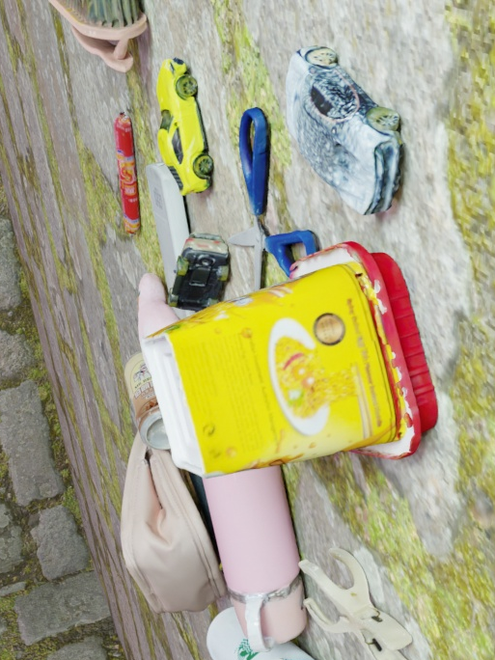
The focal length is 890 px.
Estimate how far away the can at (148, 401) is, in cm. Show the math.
Edge pixels: (132, 355), (157, 449)
Real span across the view ≈ 10.8 cm
Span in the image = √((157 − 132)² + (449 − 355)²) = 97 px
Distance from the camera = focal length × real span / span in the image = 890 × 10.8 / 97 = 99.1 cm
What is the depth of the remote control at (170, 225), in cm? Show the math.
Edge pixels: (149, 163), (172, 287)
Real span across the view ≈ 11.6 cm
Span in the image = √((172 − 149)² + (287 − 163)²) = 126 px
Distance from the camera = focal length × real span / span in the image = 890 × 11.6 / 126 = 81.9 cm
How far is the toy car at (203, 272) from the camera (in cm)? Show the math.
Edge pixels: (196, 233), (196, 312)
Real span across the view ≈ 6.5 cm
Span in the image = 312 − 233 = 79 px
Distance from the camera = focal length × real span / span in the image = 890 × 6.5 / 79 = 73.2 cm
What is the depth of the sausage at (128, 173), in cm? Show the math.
Edge pixels: (121, 112), (133, 234)
Real span across the view ≈ 13.1 cm
Span in the image = √((133 − 121)² + (234 − 112)²) = 123 px
Distance from the camera = focal length × real span / span in the image = 890 × 13.1 / 123 = 94.8 cm
